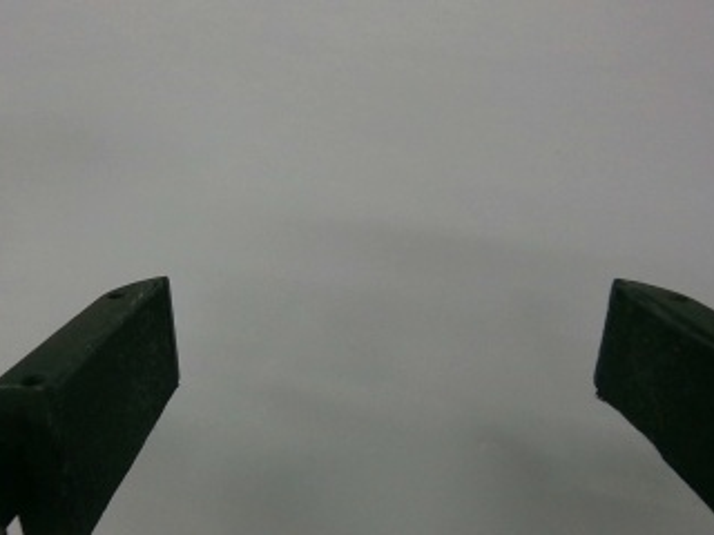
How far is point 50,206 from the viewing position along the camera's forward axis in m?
0.169

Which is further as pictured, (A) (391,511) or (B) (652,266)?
(B) (652,266)

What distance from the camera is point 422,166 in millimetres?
182

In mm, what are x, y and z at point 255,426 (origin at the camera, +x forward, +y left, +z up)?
(119, 25, -39)

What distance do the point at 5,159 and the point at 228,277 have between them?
0.115 m

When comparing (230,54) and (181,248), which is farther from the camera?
(230,54)

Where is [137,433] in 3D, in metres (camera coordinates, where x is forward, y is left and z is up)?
(0.076, 0.035, -0.027)

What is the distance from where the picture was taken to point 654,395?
7.9cm

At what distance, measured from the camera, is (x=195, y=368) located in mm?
129

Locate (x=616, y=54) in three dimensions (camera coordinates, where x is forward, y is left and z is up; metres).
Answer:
(0.235, -0.125, 0.102)

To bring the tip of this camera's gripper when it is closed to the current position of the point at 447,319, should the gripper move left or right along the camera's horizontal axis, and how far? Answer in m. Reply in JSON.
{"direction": "right", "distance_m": 0.020}

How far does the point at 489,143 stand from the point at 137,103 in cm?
15.1

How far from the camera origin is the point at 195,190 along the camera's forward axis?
0.569 ft

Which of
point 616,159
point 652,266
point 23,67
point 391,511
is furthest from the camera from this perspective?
point 23,67

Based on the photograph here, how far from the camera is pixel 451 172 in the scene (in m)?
0.179

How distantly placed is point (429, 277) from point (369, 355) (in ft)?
0.107

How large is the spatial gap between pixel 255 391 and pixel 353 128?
0.117 meters

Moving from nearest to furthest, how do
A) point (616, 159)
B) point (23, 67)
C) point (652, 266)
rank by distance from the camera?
point (652, 266)
point (616, 159)
point (23, 67)

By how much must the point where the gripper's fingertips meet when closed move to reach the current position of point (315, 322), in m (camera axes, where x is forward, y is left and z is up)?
(0.026, 0.017, -0.009)

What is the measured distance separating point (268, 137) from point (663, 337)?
15.7 centimetres

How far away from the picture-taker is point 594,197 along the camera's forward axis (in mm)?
171

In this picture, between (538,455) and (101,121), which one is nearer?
(538,455)

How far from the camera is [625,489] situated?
0.110 meters

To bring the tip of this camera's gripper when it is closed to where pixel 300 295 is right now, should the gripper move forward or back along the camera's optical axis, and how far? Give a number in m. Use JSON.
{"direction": "forward", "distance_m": 0.032}

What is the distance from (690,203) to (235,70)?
195mm

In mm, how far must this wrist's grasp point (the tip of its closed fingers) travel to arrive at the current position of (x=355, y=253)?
44

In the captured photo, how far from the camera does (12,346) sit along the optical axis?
0.133 m
